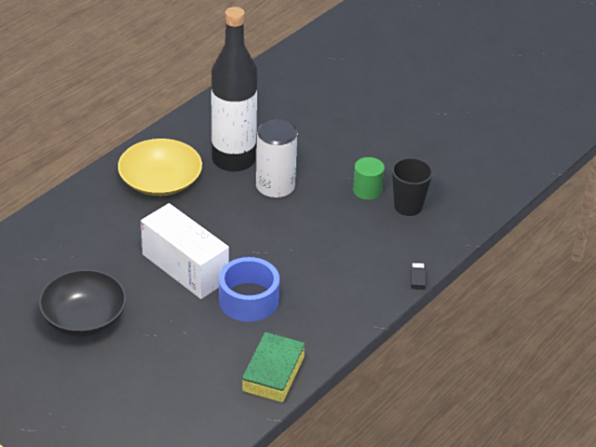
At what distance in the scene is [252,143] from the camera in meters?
2.459

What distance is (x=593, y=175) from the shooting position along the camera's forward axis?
3.470m

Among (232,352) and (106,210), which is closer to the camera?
(232,352)

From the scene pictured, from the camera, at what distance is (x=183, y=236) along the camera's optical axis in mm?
2243

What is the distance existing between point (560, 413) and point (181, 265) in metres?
1.351

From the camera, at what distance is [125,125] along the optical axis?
4005 mm

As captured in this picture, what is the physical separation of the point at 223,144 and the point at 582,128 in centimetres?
65.8

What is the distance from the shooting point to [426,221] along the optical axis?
94.49 inches

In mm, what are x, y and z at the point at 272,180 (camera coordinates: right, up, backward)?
(-43, 72, -2399)

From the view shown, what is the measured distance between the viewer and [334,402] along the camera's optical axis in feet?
10.780

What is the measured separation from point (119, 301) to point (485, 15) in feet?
3.470

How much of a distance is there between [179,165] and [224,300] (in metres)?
0.354

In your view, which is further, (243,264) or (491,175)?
(491,175)

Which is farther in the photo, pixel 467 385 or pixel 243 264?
pixel 467 385

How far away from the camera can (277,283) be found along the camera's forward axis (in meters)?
2.210

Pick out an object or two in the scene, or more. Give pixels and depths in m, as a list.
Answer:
- cylinder [368, 178]: 2.404 m

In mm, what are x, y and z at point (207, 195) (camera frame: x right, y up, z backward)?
(-153, 48, -2430)

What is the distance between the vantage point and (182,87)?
4.144 meters
